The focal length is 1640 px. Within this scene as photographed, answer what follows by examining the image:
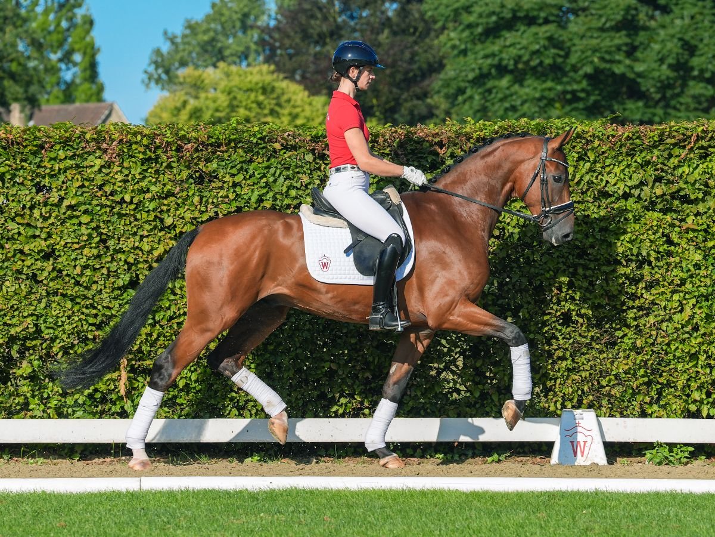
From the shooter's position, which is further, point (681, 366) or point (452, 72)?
point (452, 72)

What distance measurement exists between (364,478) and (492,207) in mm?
2590

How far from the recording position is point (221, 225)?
1334 cm

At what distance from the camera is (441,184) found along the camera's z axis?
1411 cm

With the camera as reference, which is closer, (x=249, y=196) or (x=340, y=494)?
(x=340, y=494)

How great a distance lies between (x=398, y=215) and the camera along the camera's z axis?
13383 millimetres

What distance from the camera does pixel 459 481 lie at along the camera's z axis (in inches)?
505

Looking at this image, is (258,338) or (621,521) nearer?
(621,521)

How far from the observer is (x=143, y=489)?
41.4ft

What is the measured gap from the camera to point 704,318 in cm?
1536

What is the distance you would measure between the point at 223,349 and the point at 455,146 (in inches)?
122

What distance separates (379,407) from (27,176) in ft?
12.8

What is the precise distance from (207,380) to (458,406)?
8.06ft

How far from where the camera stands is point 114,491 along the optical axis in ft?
40.6

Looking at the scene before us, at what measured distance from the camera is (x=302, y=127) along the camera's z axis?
609 inches

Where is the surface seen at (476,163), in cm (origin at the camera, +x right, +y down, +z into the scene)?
(101, -89, 1398)

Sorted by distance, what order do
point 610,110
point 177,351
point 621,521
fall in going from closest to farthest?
point 621,521 < point 177,351 < point 610,110

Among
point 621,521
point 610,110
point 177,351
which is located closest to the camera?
point 621,521

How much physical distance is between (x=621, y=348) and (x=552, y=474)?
6.51 ft

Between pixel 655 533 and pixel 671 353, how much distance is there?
5.87 m

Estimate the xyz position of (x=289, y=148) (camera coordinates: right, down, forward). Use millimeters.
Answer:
(-640, -1121, 15383)

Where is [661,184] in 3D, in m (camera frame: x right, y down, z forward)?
(2.84, -0.79, 15.37)

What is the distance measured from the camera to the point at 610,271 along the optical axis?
1544 centimetres
